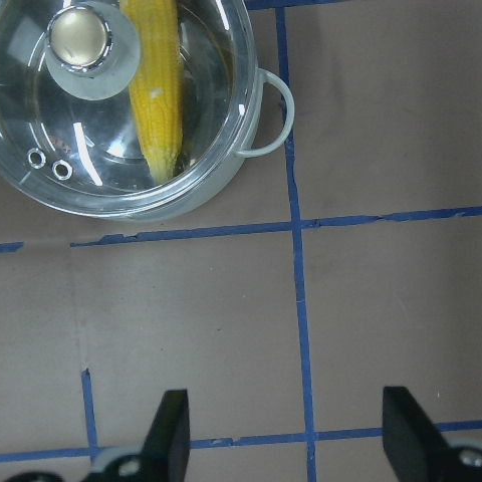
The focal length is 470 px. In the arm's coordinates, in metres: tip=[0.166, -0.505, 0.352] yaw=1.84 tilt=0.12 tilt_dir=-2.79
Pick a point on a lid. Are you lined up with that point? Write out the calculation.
Lid: pixel (17, 122)
Spot straight below the gripper: (266, 295)
Gap right in the picture ≈ -0.214 m
Gap up in the picture ≈ 0.166 m
Picture right, in the arm's axes = (cos(yaw), sin(yaw)) = (cos(1.84), sin(1.84)) = (-0.266, 0.964)
Picture up, in the arm's axes = (-sin(yaw), cos(yaw)) = (-0.964, -0.266)
Move = gap right × picture right + gap up × picture up = -0.214 × (-0.266, 0.964) + 0.166 × (-0.964, -0.266) = (-0.103, -0.250) m
New position = tip + move = (0.166, -0.505) + (-0.103, -0.250) = (0.063, -0.755) m
Distance to move = √((-0.103)² + (-0.250)²) = 0.270 m
Lined up (within 0.02 m)? 0.270 ≥ 0.02, so no
